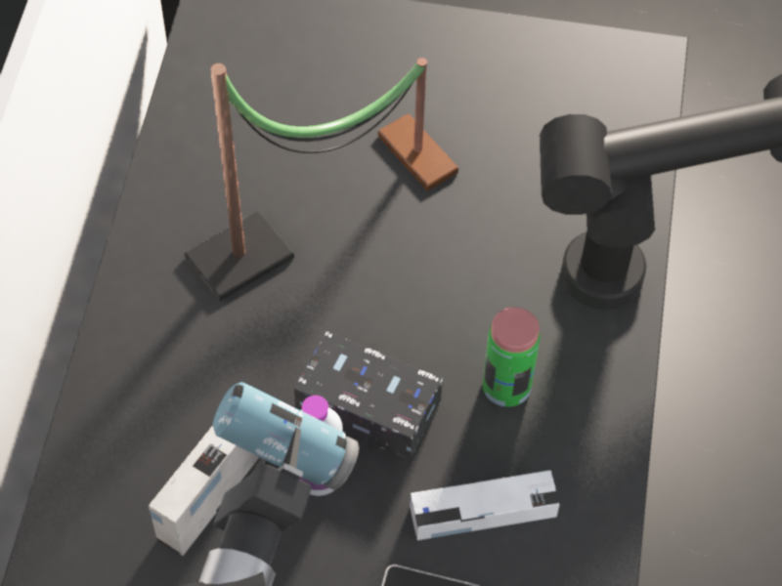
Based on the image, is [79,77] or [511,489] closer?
[511,489]

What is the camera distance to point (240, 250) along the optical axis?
2.22 meters

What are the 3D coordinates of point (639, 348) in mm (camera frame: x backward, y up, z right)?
(-2187, -72, 323)

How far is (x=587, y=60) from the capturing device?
244.2 cm

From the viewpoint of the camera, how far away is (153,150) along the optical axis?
92.29 inches

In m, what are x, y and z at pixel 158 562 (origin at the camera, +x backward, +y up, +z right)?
(-2.020, -0.323, -0.279)

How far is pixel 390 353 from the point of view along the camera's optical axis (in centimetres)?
217.8

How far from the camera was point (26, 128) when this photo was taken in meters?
2.03

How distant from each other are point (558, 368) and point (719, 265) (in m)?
0.97

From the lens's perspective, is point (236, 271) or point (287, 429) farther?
point (236, 271)

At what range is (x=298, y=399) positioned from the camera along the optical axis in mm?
2099

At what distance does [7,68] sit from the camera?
6.468 feet

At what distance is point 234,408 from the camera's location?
179.2cm

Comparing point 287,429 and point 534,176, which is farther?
point 534,176

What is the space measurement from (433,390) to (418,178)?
364mm

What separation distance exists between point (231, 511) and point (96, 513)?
0.33 metres

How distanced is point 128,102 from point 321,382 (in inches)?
25.71
